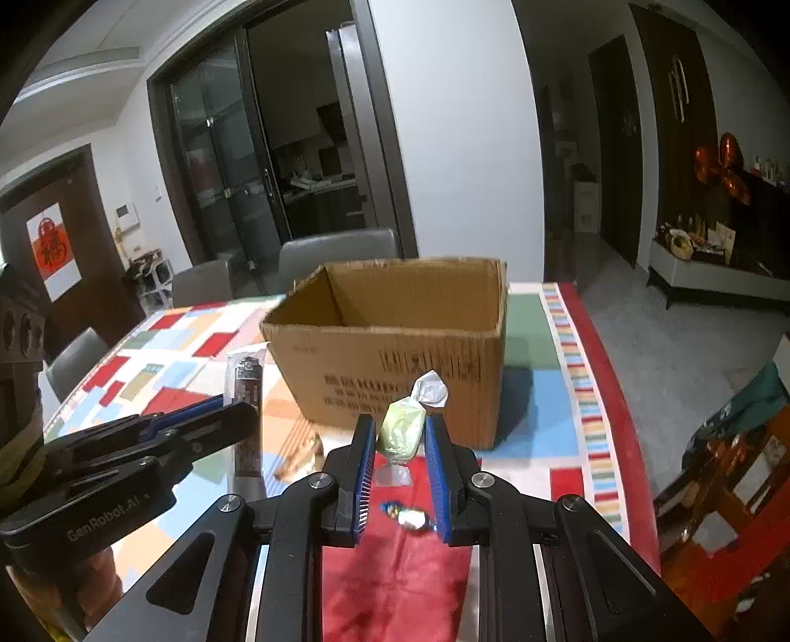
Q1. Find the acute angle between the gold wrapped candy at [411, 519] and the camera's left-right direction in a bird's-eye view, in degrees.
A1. 33

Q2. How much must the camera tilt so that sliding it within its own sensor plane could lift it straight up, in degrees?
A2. 31

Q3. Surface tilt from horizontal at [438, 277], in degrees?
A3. 87

